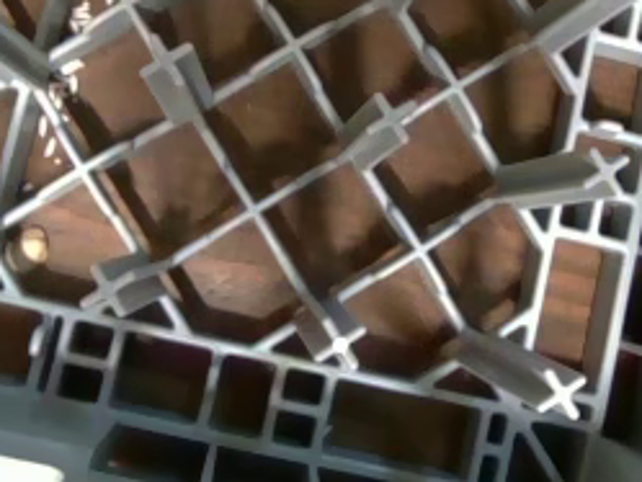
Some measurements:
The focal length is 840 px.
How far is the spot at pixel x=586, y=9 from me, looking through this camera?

0.23m or so.

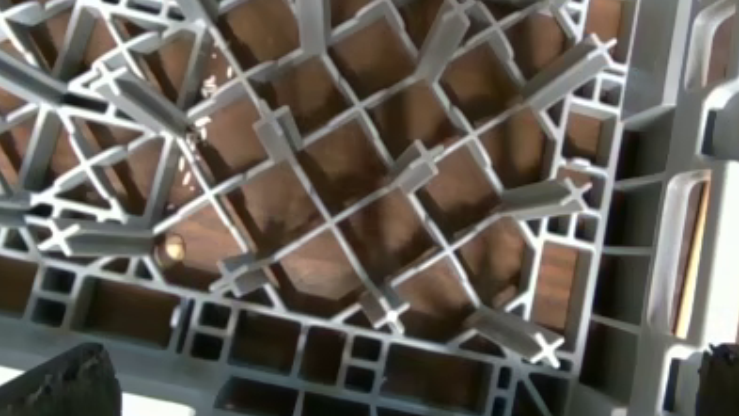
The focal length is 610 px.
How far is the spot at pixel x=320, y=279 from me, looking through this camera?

0.29m or so.

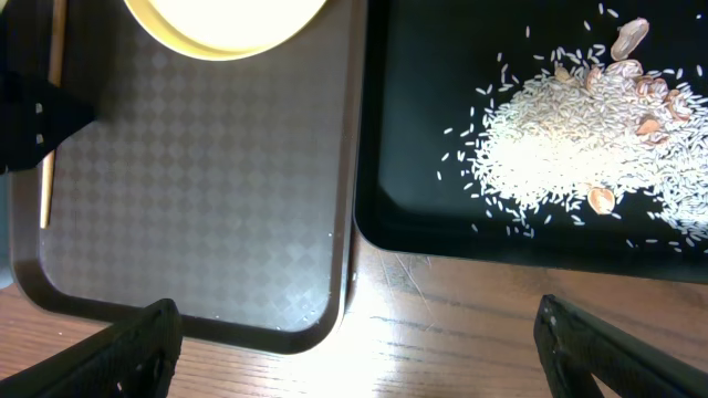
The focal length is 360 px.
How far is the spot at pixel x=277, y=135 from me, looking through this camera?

0.27m or so.

